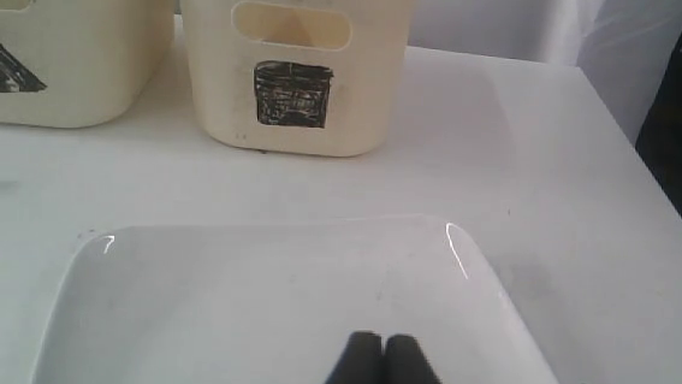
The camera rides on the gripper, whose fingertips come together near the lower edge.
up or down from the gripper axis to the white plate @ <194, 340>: down
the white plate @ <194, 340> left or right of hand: left
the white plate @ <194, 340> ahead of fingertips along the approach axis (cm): 18.6
